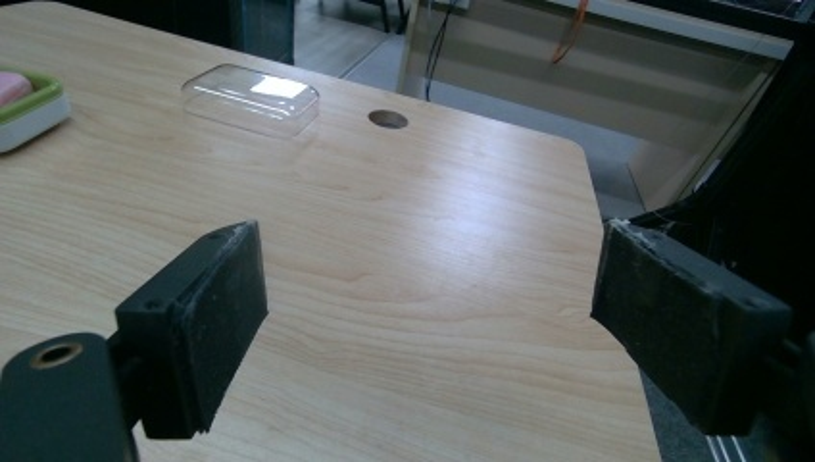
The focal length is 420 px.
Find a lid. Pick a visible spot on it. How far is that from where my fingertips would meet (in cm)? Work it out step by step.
Where the fingertips would meet: pixel (439, 255), depth ≈ 11.2 cm
Lid: pixel (250, 101), depth ≈ 42.9 cm
Ahead = object depth - fingertip depth = 42.9 - 11.2 = 31.7 cm
Right of the fingertips ≈ -16.9 cm
Down from the fingertips ≈ -14.0 cm
Straight-line distance = √(ahead² + right² + down²) = √(31.7² + (-16.9)² + (-14.0)²) = 38.6 cm
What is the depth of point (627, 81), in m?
1.37
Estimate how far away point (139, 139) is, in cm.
38.3
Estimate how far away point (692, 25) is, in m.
1.20
